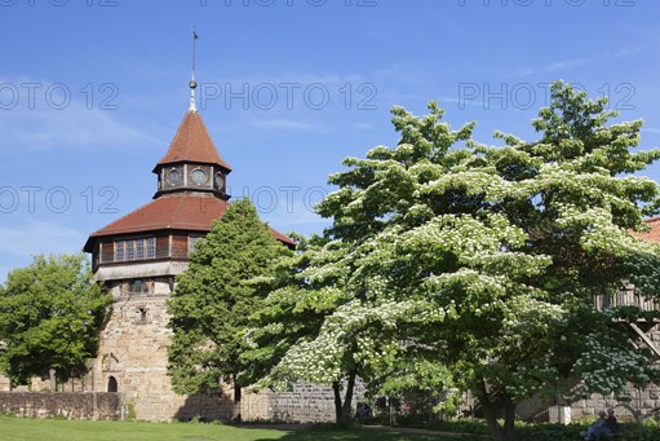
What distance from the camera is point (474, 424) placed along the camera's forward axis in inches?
1067

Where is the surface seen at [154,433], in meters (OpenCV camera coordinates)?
(-5.84, 7.08, 26.68)

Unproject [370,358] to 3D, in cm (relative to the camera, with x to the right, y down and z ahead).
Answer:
(95, 328, 1907)

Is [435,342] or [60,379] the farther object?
[60,379]

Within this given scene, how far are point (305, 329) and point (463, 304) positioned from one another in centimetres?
713

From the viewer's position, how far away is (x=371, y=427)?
31021 mm

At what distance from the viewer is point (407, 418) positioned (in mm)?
31344

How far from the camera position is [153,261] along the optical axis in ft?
159

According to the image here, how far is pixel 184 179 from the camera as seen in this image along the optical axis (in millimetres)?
54834

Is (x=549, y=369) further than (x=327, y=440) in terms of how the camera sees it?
No

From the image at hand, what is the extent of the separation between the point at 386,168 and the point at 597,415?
11.2 meters

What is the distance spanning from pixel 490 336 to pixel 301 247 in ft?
33.8

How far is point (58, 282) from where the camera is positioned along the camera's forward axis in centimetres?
5046

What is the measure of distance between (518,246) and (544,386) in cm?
316

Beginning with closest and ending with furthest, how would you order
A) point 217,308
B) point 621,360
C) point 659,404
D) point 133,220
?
point 621,360 < point 659,404 < point 217,308 < point 133,220

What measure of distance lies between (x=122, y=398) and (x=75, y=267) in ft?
40.2

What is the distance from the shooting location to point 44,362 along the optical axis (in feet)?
165

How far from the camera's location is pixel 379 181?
2078 cm

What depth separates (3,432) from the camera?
79.1 ft

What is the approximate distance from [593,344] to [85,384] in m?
39.9

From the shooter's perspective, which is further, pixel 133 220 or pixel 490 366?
pixel 133 220

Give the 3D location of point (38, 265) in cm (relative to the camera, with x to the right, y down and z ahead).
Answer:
(-1876, 291, 5176)

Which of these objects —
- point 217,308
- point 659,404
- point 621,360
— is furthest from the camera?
point 217,308
